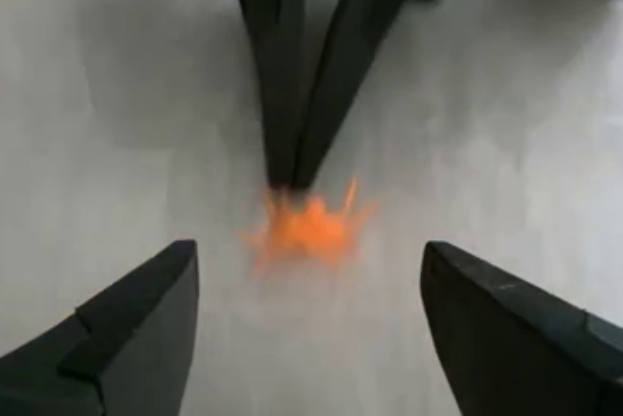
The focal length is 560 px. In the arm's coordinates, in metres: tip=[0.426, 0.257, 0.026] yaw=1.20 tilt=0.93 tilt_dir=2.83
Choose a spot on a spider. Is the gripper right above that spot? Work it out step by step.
Spider: pixel (312, 232)
Where the gripper would land: (324, 317)
Gap right in the image ~ -0.002 m
Gap up in the image ~ 0.022 m
Image right, in the arm's axes = (cos(yaw), sin(yaw)) = (cos(1.20), sin(1.20)) = (0.362, 0.932)
Image up, in the arm's axes = (-sin(yaw), cos(yaw)) = (-0.932, 0.362)
Move = gap right * image right + gap up * image up = -0.002 * (0.362, 0.932) + 0.022 * (-0.932, 0.362) = (-0.021, 0.006) m
New position = tip + move = (0.426, 0.257) + (-0.021, 0.006) = (0.405, 0.263) m
Length of the move = sqrt((-0.021)**2 + 0.006**2) = 0.022 m
Lined up (within 0.02 m)? 0.022 >= 0.02, so no
